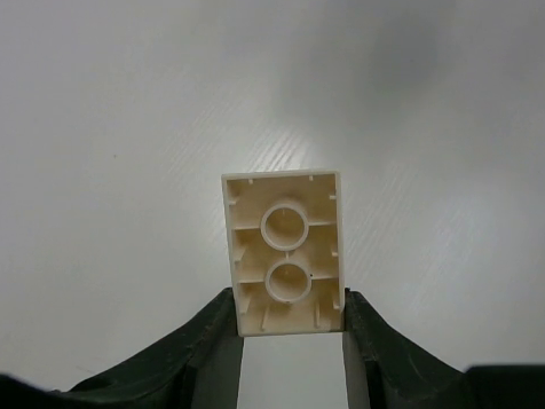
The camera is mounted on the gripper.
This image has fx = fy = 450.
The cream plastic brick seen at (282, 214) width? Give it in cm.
Looks like 3.1 cm.
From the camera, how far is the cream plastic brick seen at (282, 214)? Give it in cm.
It's about 12.2 cm away.
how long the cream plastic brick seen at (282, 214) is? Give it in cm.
around 4.6 cm
